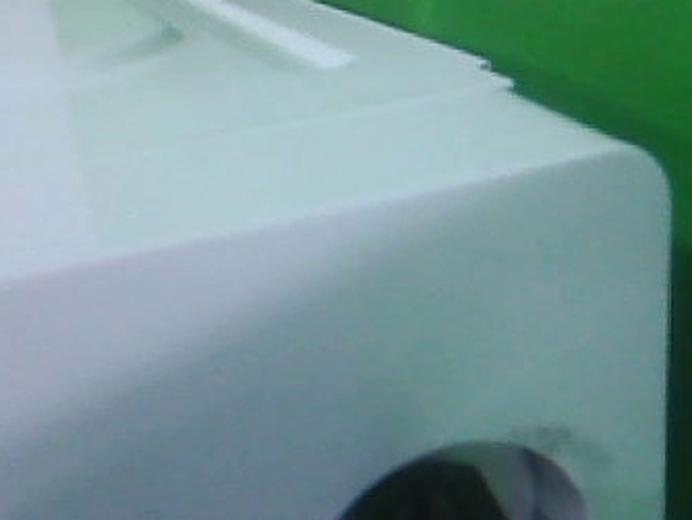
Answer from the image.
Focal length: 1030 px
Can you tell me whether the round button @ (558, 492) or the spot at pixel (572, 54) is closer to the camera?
round button @ (558, 492)
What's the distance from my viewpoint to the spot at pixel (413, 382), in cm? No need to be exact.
10
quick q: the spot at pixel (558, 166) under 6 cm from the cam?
No.
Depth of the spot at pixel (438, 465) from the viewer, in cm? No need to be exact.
11
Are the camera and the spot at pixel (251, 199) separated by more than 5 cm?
Yes.
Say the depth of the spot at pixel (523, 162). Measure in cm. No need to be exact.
10
